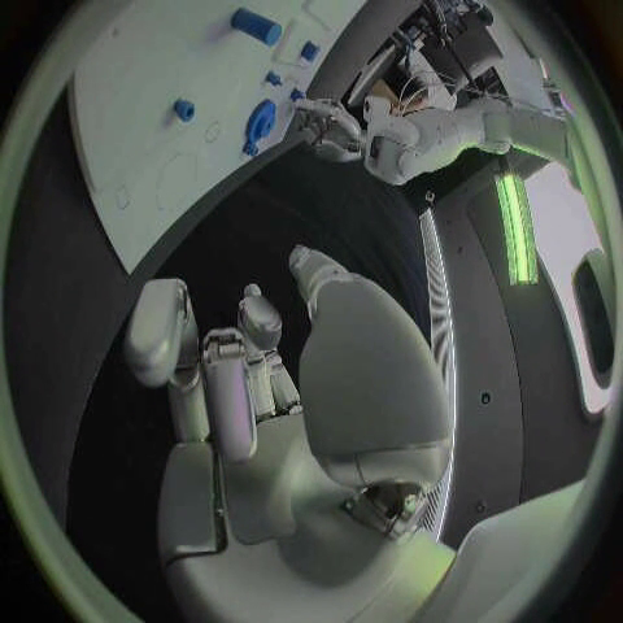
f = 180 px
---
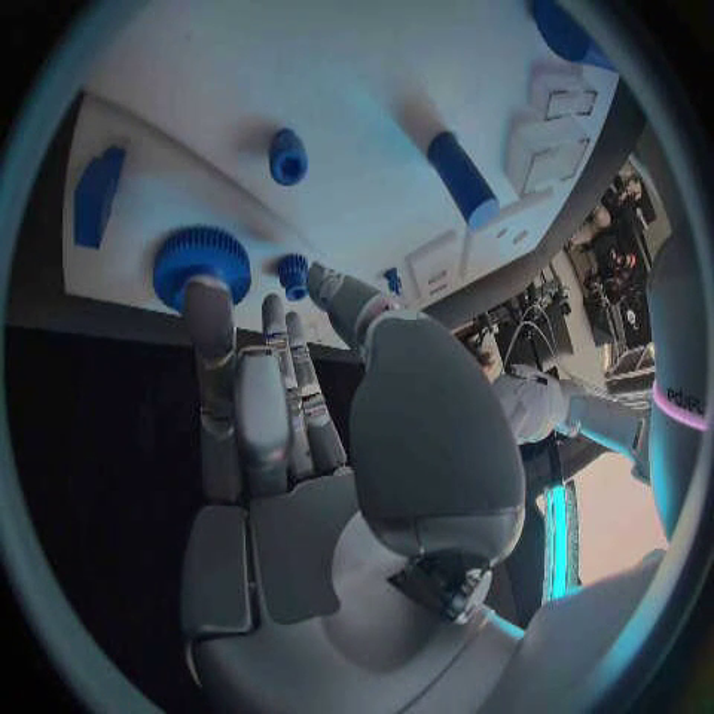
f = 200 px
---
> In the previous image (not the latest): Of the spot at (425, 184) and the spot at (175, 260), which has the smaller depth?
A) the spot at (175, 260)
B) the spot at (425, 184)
A
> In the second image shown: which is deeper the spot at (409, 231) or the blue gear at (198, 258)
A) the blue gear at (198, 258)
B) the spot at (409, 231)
B
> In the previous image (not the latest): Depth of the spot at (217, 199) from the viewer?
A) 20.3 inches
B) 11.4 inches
B
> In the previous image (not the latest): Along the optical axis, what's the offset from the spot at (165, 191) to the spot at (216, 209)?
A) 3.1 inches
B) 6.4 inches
B
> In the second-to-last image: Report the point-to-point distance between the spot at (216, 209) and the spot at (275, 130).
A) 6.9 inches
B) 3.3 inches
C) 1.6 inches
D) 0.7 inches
A
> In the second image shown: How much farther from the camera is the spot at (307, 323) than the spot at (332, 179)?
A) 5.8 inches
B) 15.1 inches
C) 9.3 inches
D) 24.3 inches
A
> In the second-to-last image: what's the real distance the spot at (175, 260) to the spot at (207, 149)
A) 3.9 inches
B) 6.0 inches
B
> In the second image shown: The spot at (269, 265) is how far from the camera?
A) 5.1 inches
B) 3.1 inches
A
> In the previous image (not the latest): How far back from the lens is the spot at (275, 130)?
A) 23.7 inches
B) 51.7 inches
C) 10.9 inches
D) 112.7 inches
C
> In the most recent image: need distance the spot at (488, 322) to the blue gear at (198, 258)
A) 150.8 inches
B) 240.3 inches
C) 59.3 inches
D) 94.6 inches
C
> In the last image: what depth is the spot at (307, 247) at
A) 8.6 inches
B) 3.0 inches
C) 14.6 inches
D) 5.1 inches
D
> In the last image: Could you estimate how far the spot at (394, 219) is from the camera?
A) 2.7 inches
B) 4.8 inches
B
